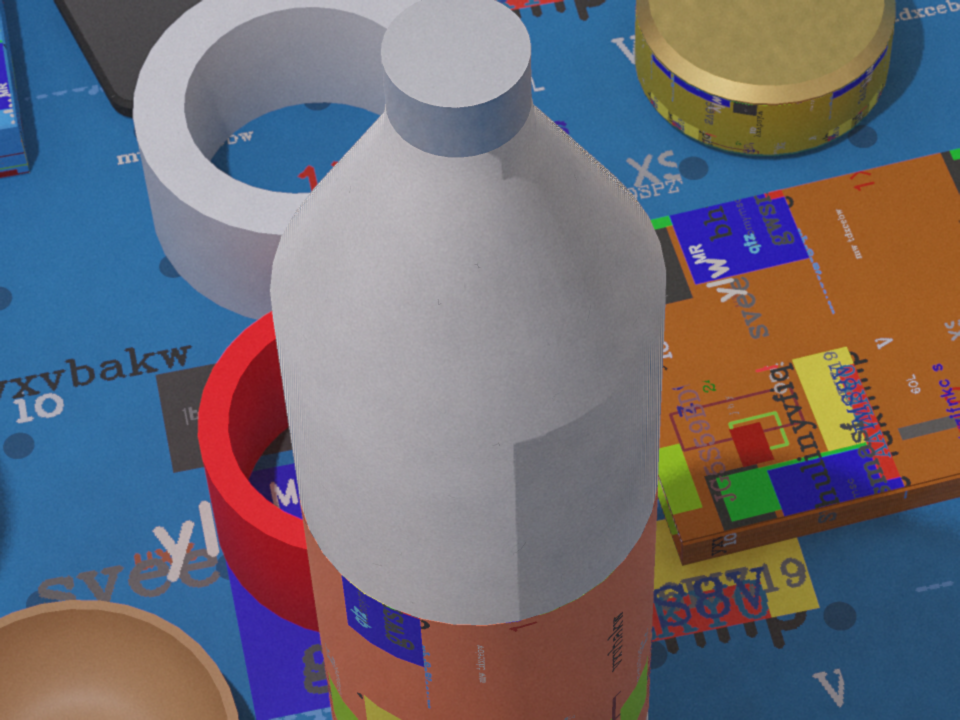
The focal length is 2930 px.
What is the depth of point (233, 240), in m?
0.898
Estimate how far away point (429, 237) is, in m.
0.603
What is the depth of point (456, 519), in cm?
65.0
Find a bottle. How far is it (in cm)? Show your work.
Position in the image: (474, 396)
Edges: (279, 360), (662, 360)
Size in the image = 662 − 279 = 383 px
Physical size ≈ 8.5 cm
Distance from the camera = focal length × physical size ÷ size in the image = 2930 × 8.5 ÷ 383 = 65.0 cm
